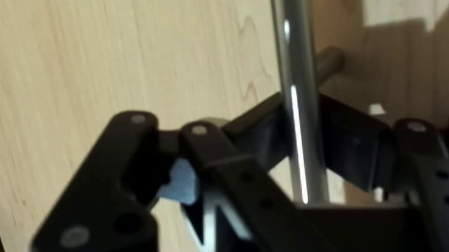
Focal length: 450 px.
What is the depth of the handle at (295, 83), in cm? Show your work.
Actual size ≈ 1.1 cm
Opposite edges: (281, 85), (317, 81)
Size in pixels = √((317 - 281)² + (85 - 81)²) = 36 px
Depth = focal length · actual size / size in pixels = 450 · 1.1 / 36 = 13.8 cm
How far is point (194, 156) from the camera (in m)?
0.112
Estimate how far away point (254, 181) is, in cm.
9.6
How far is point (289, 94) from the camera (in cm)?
13.9
